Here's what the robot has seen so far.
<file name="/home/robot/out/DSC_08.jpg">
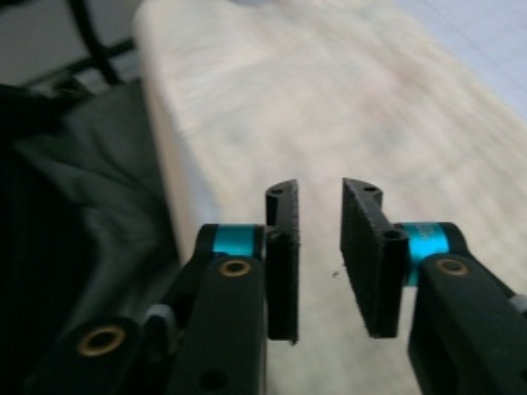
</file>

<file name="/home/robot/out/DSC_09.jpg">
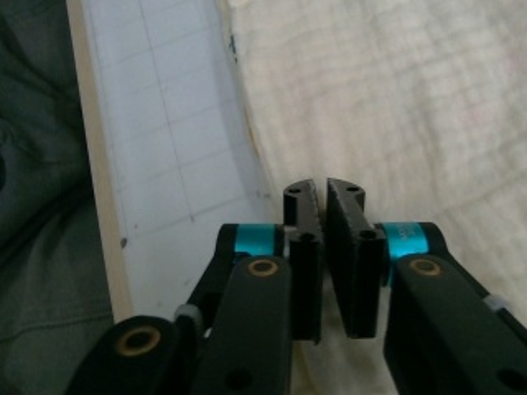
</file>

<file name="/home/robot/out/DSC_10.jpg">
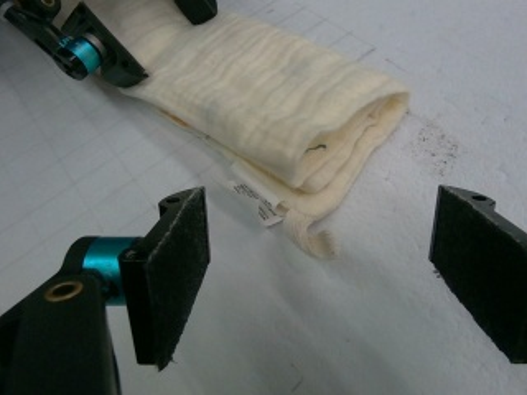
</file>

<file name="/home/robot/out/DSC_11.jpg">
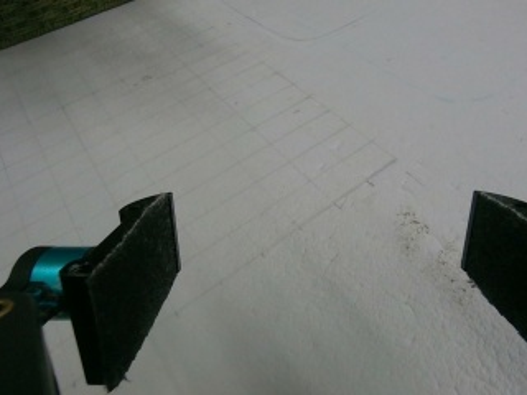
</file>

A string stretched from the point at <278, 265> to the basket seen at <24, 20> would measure 34.4 cm.
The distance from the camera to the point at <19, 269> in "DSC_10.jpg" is 15.6 cm.
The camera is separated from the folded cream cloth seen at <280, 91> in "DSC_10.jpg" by 15.7 cm.
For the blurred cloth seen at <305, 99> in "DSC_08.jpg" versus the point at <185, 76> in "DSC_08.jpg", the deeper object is the point at <185, 76> in "DSC_08.jpg".
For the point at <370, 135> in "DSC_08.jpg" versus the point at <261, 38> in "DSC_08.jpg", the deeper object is the point at <261, 38> in "DSC_08.jpg".
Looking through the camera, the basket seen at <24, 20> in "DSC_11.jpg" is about 33.9 cm away.
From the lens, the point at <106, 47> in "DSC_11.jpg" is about 32.2 cm away.
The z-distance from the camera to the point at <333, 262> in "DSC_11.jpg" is 16.8 cm.
